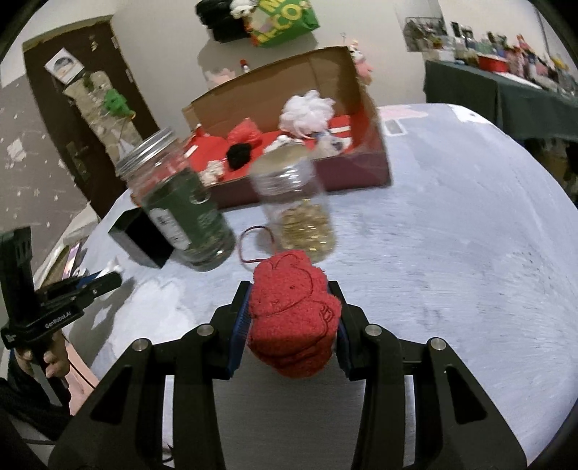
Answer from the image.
> Edge to edge, how wide is the black scrunchie? Answer in a sentence.
For the black scrunchie, the width is 3.6 centimetres.
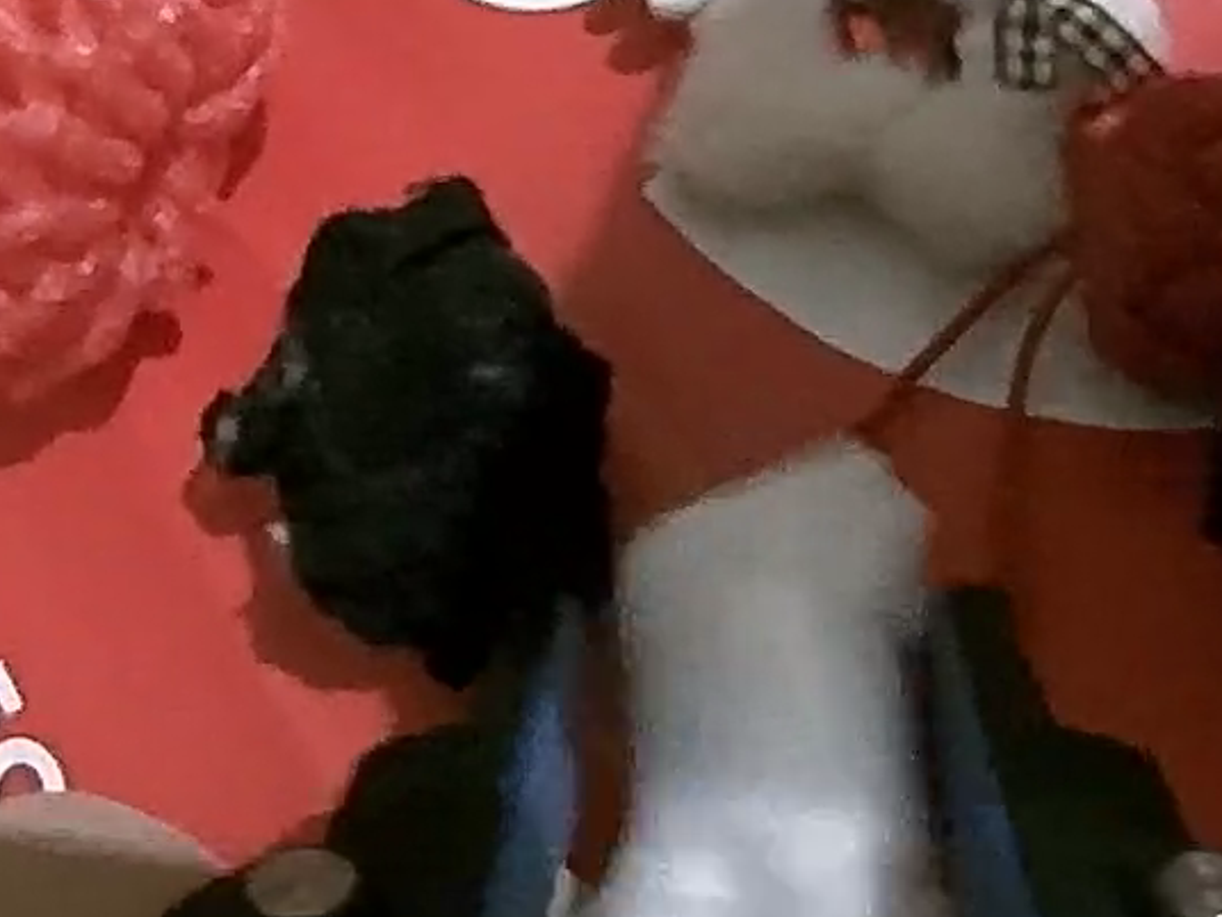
> Edge to edge, how wide is the black pompom? Answer in a sentence.
For the black pompom, the width is 3.2 centimetres.
